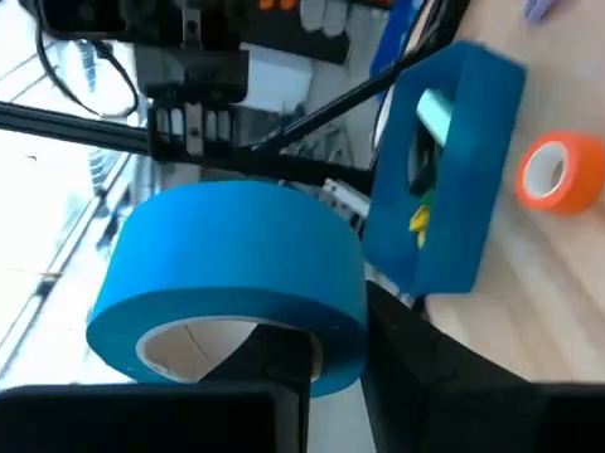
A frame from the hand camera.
Of the roll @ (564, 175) and the blue tape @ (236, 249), is the blue tape the one that isn't nearer the camera?

No

In standard image pixel coordinates, would the check x(the roll) > x(the blue tape) pass?

Yes

Does the blue tape sit sideways between the roll and the image's left edge?

Yes

